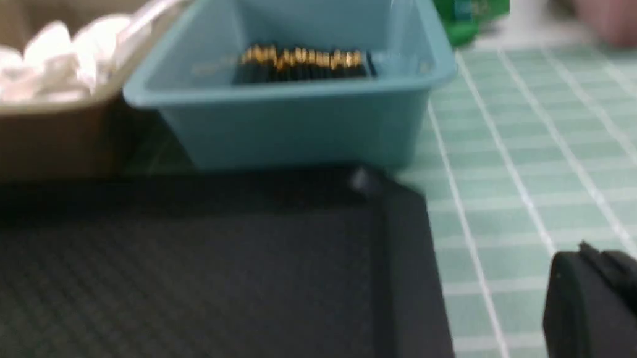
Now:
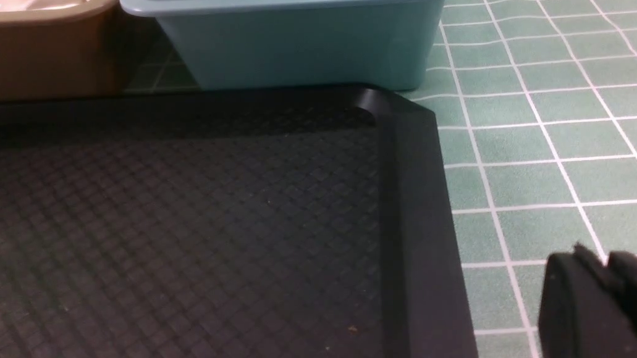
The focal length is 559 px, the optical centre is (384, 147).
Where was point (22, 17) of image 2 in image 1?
[29, 110]
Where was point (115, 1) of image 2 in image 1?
[118, 93]
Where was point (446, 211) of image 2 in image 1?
[437, 291]
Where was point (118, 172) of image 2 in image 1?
[115, 254]
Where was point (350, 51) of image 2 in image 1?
[344, 134]
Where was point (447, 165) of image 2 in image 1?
[437, 243]
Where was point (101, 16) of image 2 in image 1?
[104, 107]
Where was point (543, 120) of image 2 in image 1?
[531, 199]
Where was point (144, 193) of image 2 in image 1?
[140, 275]
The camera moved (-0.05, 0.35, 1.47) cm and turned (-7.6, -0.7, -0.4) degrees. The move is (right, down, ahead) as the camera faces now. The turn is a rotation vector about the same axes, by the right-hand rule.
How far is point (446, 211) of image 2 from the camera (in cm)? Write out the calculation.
Same point in image 1: (437, 291)
Lens distortion: small
With the camera's turn undone = (437, 291) rotated by (7.6, 0.7, 0.4) degrees = (442, 215)
Disparity in x = 442 - 446 = -4 px, too small to triangulate
Estimated depth ≈ 28.4 cm
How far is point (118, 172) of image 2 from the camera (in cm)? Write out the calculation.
Same point in image 1: (115, 254)
Lens distortion: small
With the camera's turn undone = (115, 254) rotated by (7.6, 0.7, 0.4) degrees = (127, 176)
Disparity in x = 127 - 118 = 9 px, too small to triangulate
Estimated depth ≈ 36.3 cm
